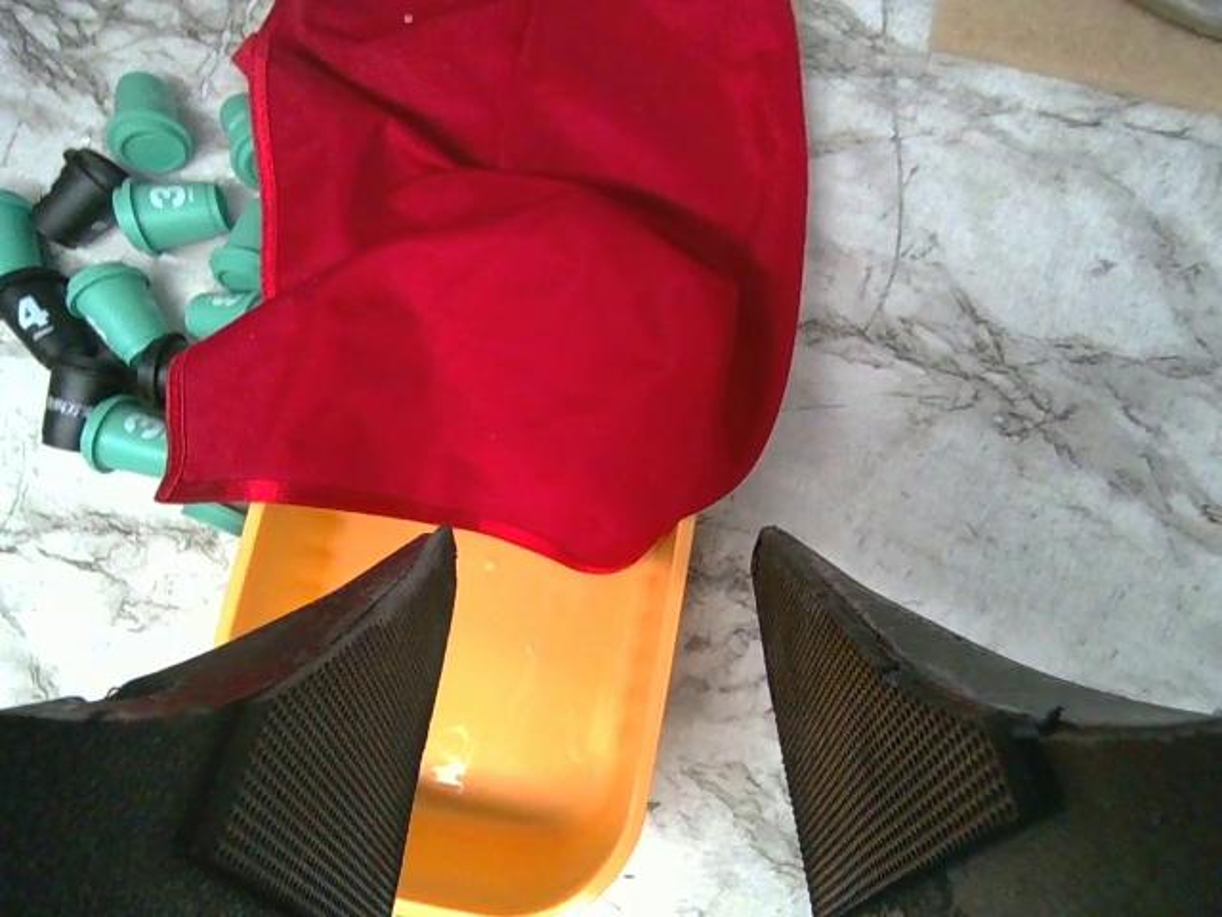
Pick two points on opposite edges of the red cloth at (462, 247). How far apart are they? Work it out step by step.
Physical size ≈ 23.9 cm
Edges: (265, 215), (796, 303)
Apparent size = √((796 - 265)² + (303 - 215)²) = 538 px
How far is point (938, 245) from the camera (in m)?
0.360
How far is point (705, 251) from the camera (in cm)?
33.6
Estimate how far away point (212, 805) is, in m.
0.061
